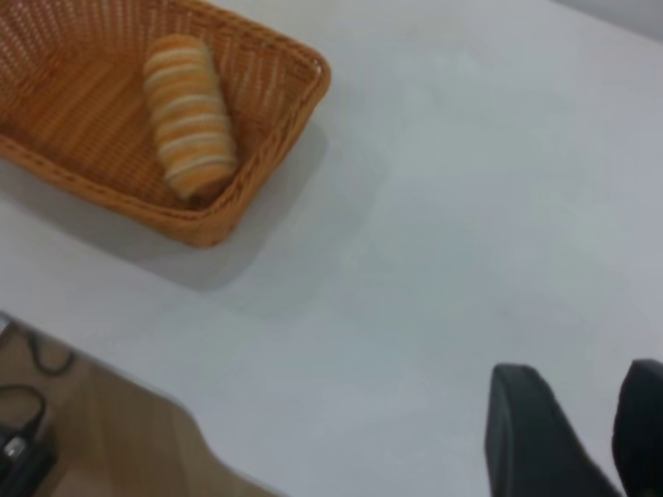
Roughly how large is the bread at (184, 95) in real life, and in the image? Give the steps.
True size ≈ 14.4 cm
Opposite edges: (172, 36), (207, 200)
Size in the image = √((207 - 172)² + (200 - 36)²) = 168 px
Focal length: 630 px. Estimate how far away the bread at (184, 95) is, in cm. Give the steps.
Depth = focal length · true size / size in the image = 630 · 14.4 / 168 = 54.0 cm
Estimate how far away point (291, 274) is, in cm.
51.7
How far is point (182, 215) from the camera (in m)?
0.43
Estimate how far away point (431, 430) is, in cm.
46.5
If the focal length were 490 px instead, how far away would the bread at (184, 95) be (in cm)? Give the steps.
Depth = focal length · true size / size in the image = 490 · 14.4 / 168 = 42.0 cm
